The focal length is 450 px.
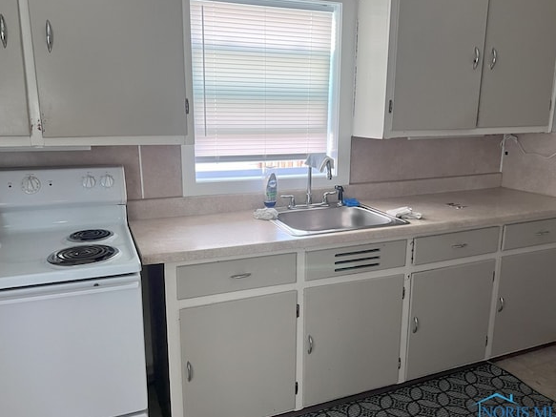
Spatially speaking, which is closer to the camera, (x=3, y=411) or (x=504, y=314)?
(x=3, y=411)

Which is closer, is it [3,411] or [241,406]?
[3,411]

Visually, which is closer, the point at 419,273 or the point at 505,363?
the point at 419,273

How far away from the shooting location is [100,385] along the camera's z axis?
5.12 ft

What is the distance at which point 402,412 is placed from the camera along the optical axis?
84.2 inches

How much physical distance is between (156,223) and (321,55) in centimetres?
124

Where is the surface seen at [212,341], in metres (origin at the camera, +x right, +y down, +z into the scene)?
(-0.27, 0.54, 1.82)

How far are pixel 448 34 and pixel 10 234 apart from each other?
2.23 metres

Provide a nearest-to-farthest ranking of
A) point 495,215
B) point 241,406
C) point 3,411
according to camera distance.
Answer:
point 3,411
point 241,406
point 495,215

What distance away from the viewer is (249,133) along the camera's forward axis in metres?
2.35

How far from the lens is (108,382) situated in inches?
61.8

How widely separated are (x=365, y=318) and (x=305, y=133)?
40.6 inches

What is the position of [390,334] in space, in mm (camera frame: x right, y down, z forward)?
(540, 604, 2171)

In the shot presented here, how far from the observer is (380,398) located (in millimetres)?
2236

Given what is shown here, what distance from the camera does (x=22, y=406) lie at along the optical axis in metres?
1.47

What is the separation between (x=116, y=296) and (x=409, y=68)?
1.71 meters

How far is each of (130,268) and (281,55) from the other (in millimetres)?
1378

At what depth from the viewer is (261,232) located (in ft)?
6.42

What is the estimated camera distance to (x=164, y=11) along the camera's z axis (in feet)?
5.70

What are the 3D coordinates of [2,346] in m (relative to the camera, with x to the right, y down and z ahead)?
(-0.87, 0.44, 1.42)

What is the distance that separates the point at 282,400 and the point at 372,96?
153 centimetres

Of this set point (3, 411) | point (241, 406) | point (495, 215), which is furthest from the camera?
point (495, 215)

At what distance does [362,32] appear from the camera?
2.36 metres
